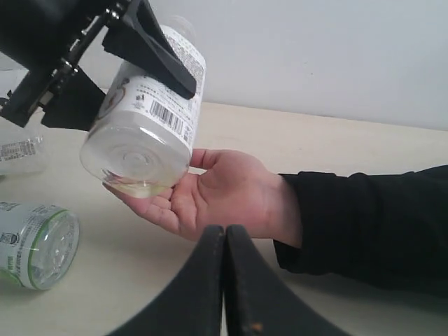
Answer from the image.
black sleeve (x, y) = 363,224
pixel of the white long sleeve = Not in this picture.
